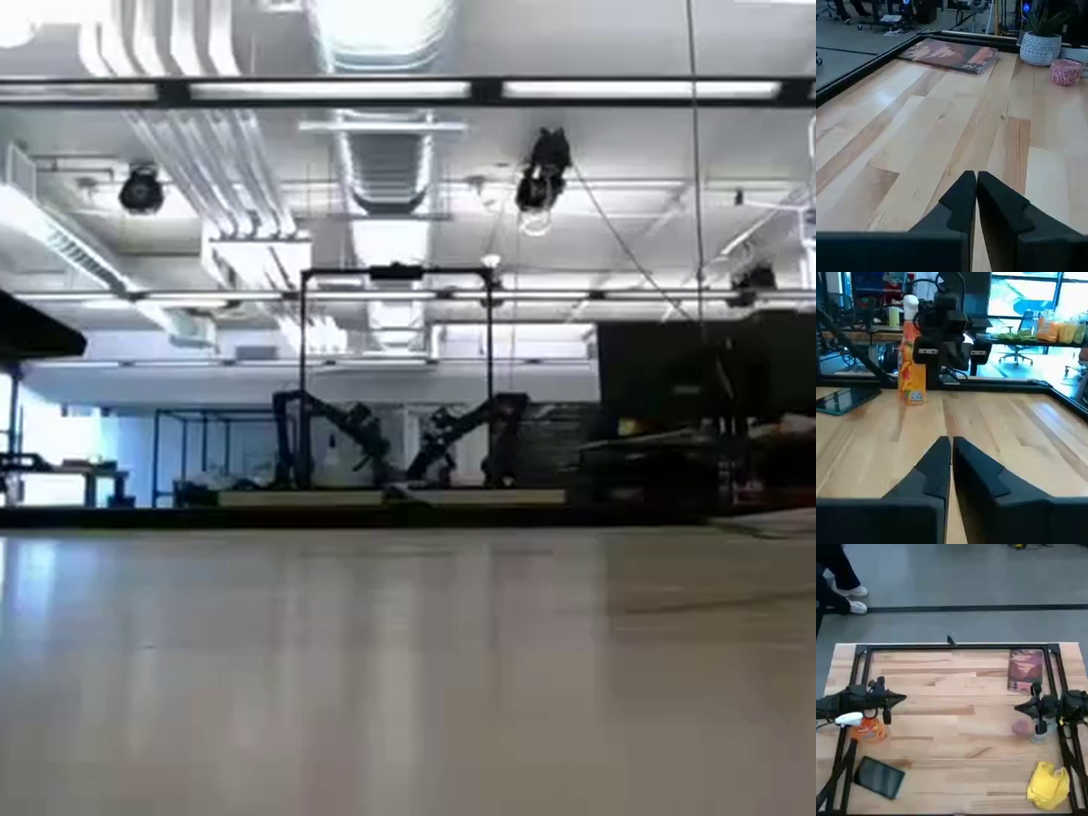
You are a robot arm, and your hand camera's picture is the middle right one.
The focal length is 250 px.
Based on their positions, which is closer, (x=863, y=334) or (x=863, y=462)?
(x=863, y=462)

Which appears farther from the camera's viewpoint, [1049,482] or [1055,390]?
[1055,390]

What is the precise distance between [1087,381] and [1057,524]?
2.284 metres

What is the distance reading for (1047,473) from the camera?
406 mm

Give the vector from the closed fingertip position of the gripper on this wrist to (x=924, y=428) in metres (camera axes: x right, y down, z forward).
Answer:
(-0.061, 0.025, 0.405)

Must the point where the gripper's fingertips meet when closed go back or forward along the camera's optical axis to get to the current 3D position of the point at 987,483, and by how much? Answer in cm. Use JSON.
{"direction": "back", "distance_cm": 4.3}

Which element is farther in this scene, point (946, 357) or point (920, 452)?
point (946, 357)

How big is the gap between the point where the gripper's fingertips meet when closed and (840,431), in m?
0.433

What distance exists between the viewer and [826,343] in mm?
714

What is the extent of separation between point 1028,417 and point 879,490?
0.408 m

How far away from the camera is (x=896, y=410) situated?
23.43 inches

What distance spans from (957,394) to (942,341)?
224 mm

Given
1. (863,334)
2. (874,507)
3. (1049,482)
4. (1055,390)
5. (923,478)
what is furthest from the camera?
(863,334)

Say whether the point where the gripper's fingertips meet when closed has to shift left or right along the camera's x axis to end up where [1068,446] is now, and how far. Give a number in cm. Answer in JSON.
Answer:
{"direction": "right", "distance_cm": 22.0}

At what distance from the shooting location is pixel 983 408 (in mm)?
645

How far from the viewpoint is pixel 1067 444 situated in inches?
19.67

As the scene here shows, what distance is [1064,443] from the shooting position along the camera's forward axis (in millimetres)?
502

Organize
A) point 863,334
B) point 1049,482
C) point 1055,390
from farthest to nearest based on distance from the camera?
point 863,334 > point 1055,390 > point 1049,482

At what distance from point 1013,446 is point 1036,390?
0.377 metres

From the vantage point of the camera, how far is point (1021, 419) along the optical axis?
59.5 cm

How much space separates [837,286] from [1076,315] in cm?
289.7

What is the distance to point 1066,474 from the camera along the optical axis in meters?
0.408

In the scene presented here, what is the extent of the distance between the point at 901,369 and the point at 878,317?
224.5 cm

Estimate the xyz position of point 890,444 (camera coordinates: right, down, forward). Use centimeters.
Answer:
(-11.3, 6.7, 44.7)

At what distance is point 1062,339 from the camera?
82.98 inches

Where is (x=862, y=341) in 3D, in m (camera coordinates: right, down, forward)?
(-0.828, -0.610, 2.212)

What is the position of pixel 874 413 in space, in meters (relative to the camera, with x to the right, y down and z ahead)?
(-0.186, 0.012, 0.571)
